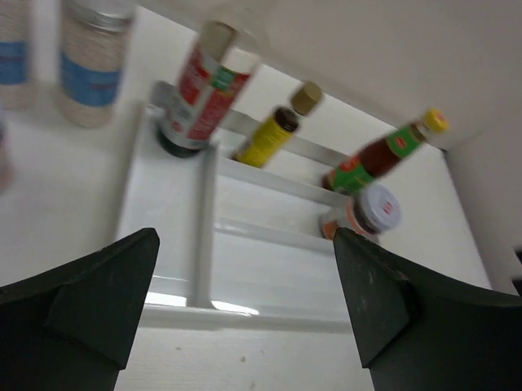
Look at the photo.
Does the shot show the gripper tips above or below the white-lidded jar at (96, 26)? below
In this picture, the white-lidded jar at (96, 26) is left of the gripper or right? left
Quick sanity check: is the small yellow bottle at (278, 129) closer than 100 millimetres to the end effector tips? no
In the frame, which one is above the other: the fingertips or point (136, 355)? the fingertips
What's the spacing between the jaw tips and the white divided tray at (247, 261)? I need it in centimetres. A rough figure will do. about 24 centimetres
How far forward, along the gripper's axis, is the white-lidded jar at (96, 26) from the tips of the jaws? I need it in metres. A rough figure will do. about 0.18 metres
